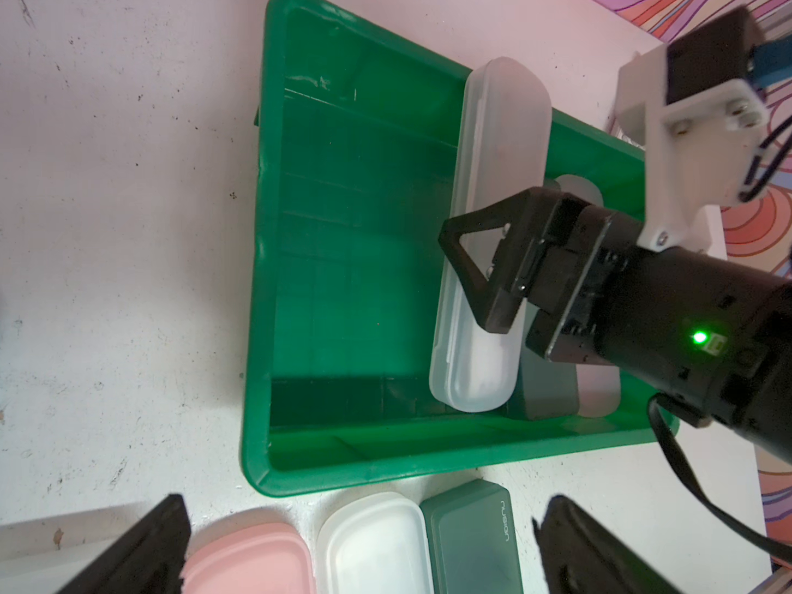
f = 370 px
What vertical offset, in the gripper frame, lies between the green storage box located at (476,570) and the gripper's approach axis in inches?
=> Offset is 7.4 in down.
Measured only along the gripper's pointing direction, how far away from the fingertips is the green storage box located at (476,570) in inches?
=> About 3.7 in.
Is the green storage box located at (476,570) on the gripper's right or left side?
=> My answer: right.
